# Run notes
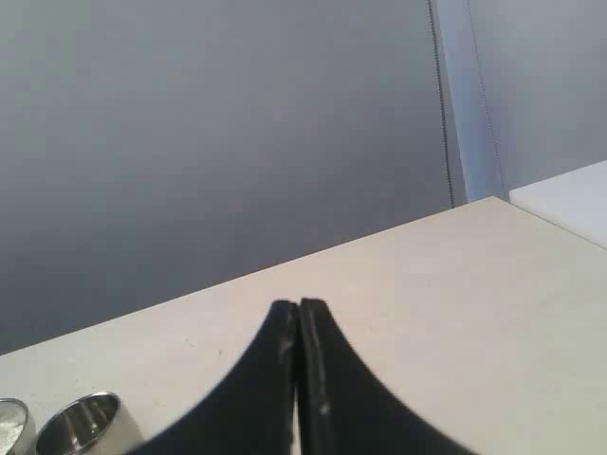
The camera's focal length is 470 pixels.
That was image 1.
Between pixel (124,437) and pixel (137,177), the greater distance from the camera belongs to pixel (137,177).
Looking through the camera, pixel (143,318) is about 0.63 metres away.
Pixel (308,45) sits 0.77 metres from the camera.
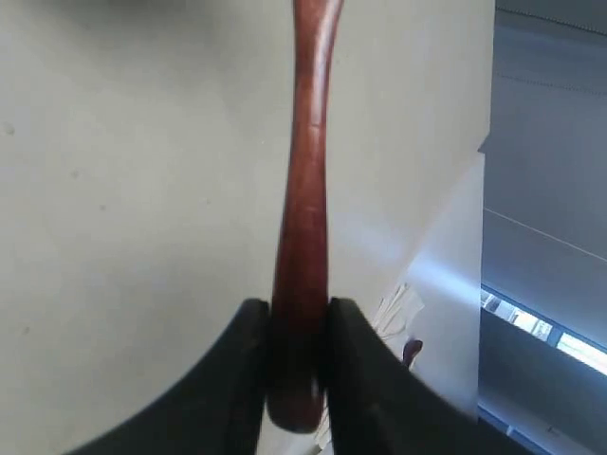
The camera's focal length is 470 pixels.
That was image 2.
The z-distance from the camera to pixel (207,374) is 0.08 metres.
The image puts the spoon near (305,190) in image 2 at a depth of 0.10 metres.
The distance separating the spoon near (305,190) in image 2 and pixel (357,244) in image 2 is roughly 0.36 metres.
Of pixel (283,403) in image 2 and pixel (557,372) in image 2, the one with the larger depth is pixel (557,372) in image 2.
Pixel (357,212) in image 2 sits 0.43 metres from the camera.
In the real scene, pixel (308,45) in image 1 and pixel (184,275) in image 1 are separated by 0.47 metres, point to point.
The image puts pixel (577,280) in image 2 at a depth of 1.51 metres.
